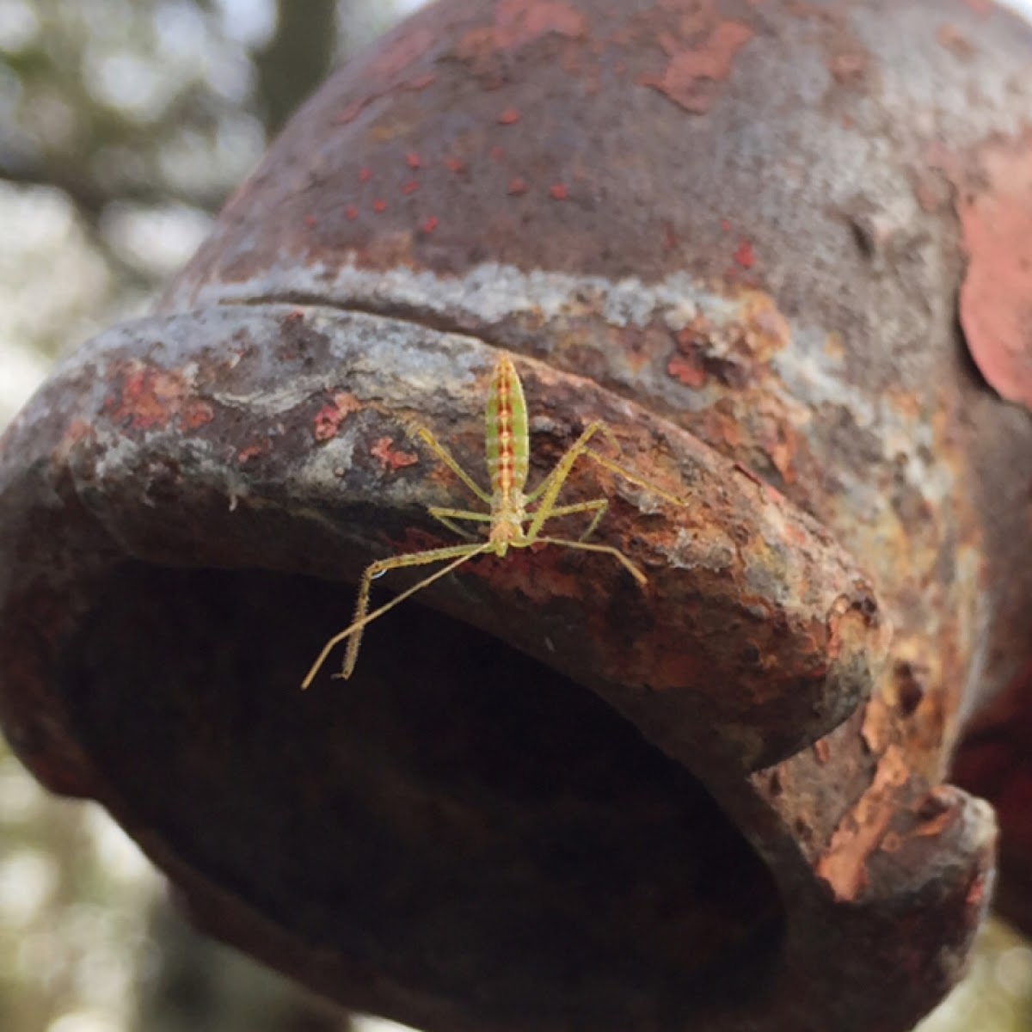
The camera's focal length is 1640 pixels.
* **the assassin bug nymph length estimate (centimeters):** 2.5
